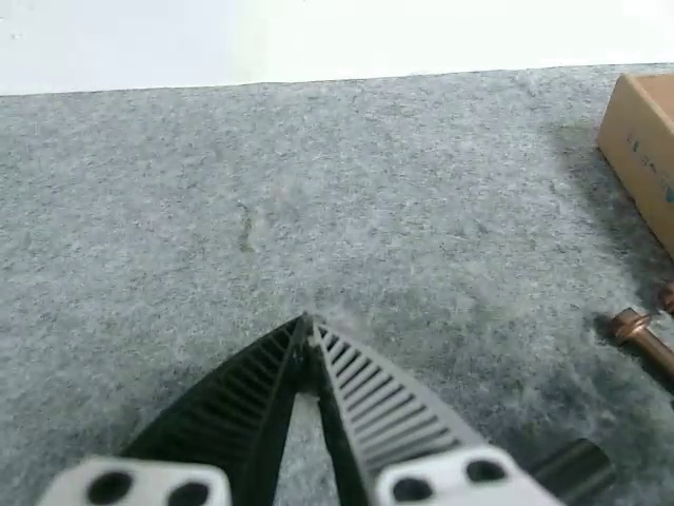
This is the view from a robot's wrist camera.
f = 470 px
**What's the distance to the sleeve near (x=574, y=464) from the camera position? I need it in cm.**
Approx. 17.7 cm

**What's the distance to the point at (x=333, y=361) from the camera position? I need it in cm.**
Approx. 11.1 cm

**What's the distance to the point at (x=312, y=185) from the camera position? I need it in cm.**
Approx. 33.7 cm

**What's the distance to the point at (x=40, y=375) from the camera position? I need it in cm.**
Approx. 24.0 cm

**What's the distance to the point at (x=27, y=365) from the camera position? I need it in cm.**
Approx. 24.5 cm

**What's the distance to the point at (x=179, y=358) from the camera position? I need it in cm.**
Approx. 24.0 cm

**Find the depth of the point at (x=277, y=248). I need it in cm.**
Approx. 29.2 cm

